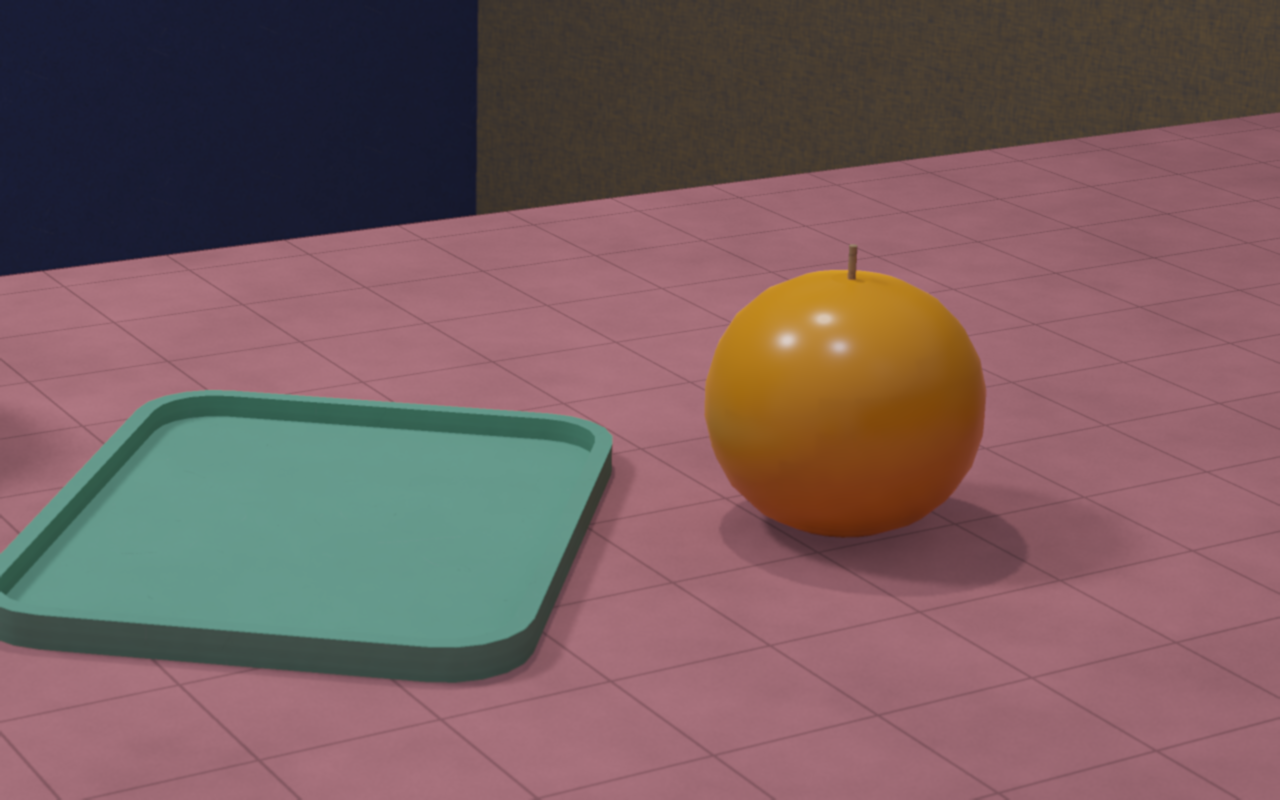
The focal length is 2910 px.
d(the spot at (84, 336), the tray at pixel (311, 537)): 22.1 cm
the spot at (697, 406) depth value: 98.2 cm
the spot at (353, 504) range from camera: 87.7 cm
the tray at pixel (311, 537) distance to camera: 85.1 cm
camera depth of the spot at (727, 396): 84.7 cm
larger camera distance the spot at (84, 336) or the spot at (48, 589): the spot at (84, 336)
